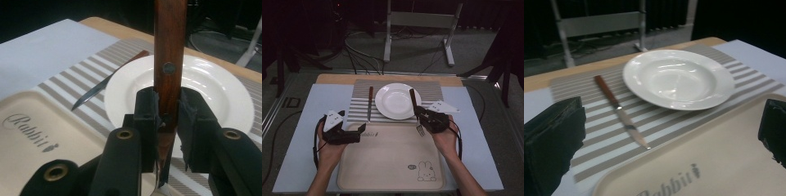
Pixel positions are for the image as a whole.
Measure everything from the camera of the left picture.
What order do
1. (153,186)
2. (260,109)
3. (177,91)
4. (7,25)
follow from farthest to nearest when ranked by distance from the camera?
(7,25) > (260,109) > (153,186) > (177,91)

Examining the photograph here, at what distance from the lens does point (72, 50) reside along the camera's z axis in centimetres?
44.9

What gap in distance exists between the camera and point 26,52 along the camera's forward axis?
45.1cm

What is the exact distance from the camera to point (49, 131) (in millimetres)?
286

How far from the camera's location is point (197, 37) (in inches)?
70.75

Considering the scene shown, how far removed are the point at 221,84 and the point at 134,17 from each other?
135.5cm

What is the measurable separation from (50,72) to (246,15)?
1919 mm

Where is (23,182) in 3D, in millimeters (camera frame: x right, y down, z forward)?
(-121, 97, 234)

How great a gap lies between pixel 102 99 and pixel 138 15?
52.37 inches

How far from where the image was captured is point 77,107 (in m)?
0.319

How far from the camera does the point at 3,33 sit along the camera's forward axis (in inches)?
25.65

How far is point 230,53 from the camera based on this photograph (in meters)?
1.574

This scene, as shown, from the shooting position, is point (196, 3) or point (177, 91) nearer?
point (177, 91)

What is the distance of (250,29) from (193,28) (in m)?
0.539

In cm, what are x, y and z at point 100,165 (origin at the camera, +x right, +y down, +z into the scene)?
(-0.9, 1.9, 5.7)

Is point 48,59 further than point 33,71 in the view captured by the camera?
Yes

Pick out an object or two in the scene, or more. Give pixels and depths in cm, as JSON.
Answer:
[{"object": "white plate", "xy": [221, 90], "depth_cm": 29.7}, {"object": "tray", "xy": [1, 138], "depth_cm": 28.1}, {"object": "fork", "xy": [171, 40], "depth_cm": 7.7}]

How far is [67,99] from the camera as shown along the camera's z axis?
0.334 metres
